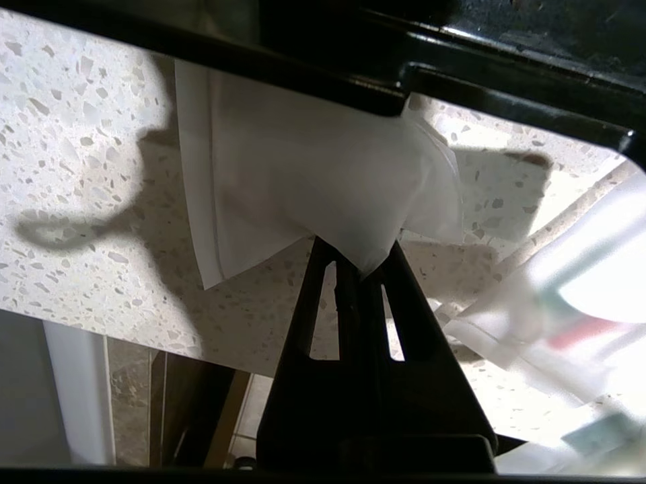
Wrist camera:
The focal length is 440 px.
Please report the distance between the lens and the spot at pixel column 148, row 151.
127 mm
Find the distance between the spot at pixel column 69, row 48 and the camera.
112 mm
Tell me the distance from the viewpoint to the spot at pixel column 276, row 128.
112 mm
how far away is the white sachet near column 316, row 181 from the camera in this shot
114 mm
